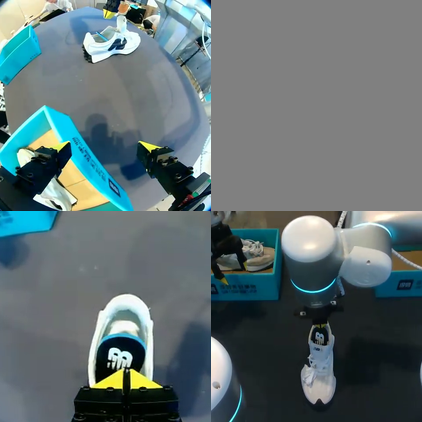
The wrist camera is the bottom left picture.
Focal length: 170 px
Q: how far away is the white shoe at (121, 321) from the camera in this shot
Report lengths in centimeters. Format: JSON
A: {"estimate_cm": 17.5}
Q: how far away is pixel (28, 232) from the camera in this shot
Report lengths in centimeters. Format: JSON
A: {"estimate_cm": 33.0}
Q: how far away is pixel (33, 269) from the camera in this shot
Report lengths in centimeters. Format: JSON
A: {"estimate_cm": 31.5}
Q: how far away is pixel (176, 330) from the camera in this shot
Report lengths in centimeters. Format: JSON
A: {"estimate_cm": 28.0}
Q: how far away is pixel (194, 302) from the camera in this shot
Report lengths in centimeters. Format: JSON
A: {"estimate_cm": 28.7}
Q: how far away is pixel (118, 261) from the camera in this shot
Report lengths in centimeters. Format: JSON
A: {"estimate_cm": 30.8}
